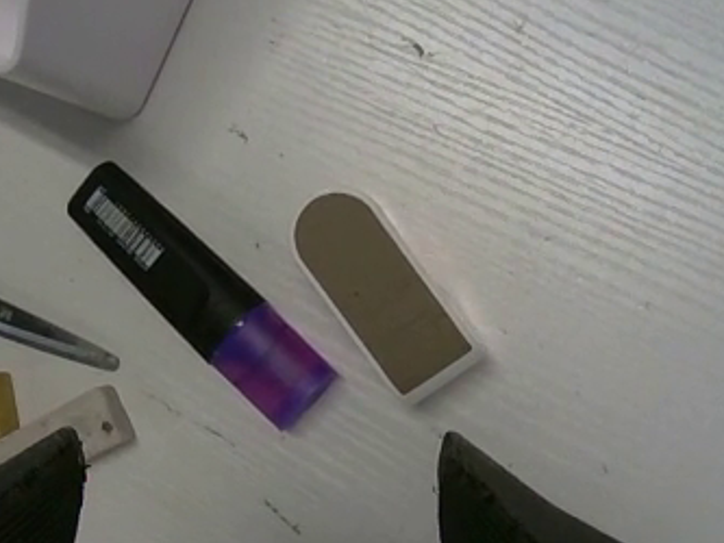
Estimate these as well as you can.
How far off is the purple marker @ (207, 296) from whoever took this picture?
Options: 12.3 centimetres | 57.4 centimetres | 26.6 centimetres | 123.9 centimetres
26.6 centimetres
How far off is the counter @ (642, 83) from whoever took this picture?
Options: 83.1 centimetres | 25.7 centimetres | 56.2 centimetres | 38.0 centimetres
25.7 centimetres
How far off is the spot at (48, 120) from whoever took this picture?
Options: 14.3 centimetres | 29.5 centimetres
29.5 centimetres
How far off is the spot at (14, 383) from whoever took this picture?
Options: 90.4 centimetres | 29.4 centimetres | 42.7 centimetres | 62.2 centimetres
29.4 centimetres
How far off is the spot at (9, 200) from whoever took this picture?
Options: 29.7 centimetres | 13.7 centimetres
29.7 centimetres
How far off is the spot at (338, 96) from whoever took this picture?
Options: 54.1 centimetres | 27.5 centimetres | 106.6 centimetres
27.5 centimetres
